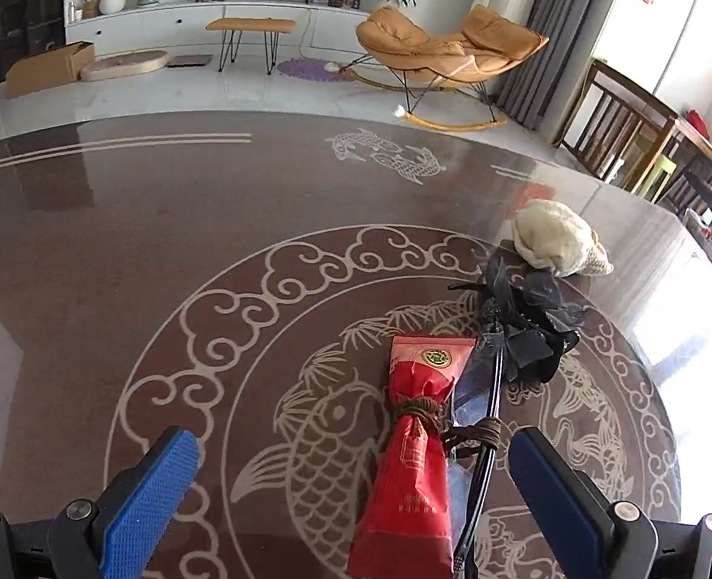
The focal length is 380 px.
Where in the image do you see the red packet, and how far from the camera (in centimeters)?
[411,467], 11.4 centimeters

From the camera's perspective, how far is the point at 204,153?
0.951 feet

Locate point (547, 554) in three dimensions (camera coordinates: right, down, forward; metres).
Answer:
(0.097, 0.128, 0.134)

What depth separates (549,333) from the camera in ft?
0.623

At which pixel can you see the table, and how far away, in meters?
[73,242], 0.199 meters

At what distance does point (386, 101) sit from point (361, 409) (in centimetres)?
202.2

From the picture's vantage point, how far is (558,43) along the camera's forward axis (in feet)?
5.739

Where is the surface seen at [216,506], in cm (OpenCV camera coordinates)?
(-5.7, 8.7, 12.7)

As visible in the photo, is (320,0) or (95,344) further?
(320,0)

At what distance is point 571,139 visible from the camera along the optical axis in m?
2.004

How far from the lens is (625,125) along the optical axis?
1.593 m

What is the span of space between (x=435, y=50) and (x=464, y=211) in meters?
1.440

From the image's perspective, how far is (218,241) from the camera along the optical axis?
0.733 feet

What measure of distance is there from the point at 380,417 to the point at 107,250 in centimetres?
19.3

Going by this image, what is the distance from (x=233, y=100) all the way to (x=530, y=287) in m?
1.791

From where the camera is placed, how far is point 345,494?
142 millimetres

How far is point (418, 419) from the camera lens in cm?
13.8

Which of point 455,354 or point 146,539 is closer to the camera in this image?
point 146,539

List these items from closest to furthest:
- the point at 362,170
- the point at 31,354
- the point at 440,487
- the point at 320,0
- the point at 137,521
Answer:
1. the point at 137,521
2. the point at 440,487
3. the point at 31,354
4. the point at 362,170
5. the point at 320,0
